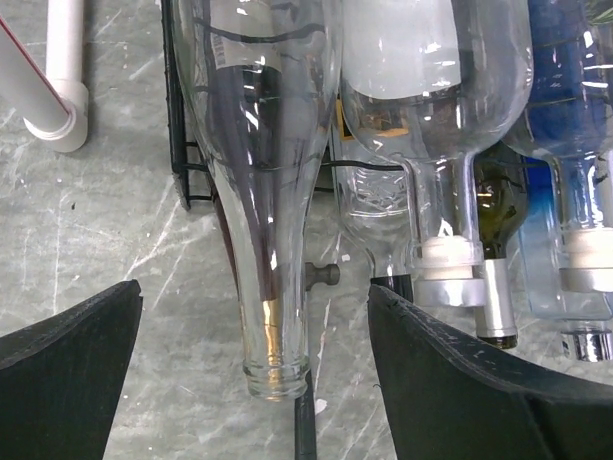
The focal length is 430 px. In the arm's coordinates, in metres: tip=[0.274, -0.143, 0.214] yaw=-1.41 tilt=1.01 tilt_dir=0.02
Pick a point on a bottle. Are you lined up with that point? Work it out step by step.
Bottle: pixel (500, 165)
Where the gripper would land if lowered straight down: (205, 288)
Offset right in the image ≈ 0.206 m
Offset up in the image ≈ 0.093 m
Image right, in the arm's axes = (cos(yaw), sin(yaw)) = (cos(-1.41), sin(-1.41)) = (0.160, -0.987)
Image up, in the arm's axes = (-sin(yaw), cos(yaw)) = (0.987, 0.160)
Move = offset right × image right + offset up × image up = 0.206 × (0.160, -0.987) + 0.093 × (0.987, 0.160) = (0.125, -0.188) m
Goal = tip + move = (0.274, -0.143) + (0.125, -0.188) = (0.399, -0.331) m
Distance to move = √(0.125² + (-0.188)²) = 0.226 m
Lined up (within 0.02 m)? 0.226 ≥ 0.02, so no
